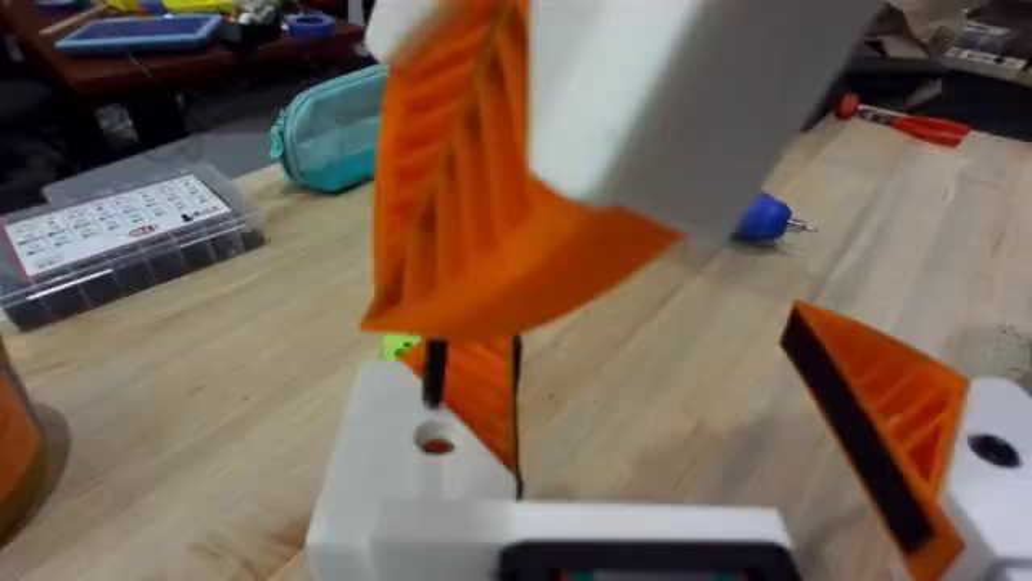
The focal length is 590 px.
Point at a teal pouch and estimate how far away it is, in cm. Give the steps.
Position in the image: (331, 129)
Opposite edges: (317, 190), (331, 80)
Size in the image = √((331 − 317)² + (190 − 80)²) = 111 px
Real size ≈ 11.1 cm
Depth = focal length × real size ÷ size in the image = 590 × 11.1 ÷ 111 = 59.0 cm
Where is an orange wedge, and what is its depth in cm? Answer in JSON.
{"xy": [879, 410], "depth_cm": 12.8}
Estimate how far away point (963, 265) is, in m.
0.526
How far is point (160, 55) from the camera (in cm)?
130.3
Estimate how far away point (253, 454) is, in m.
0.349
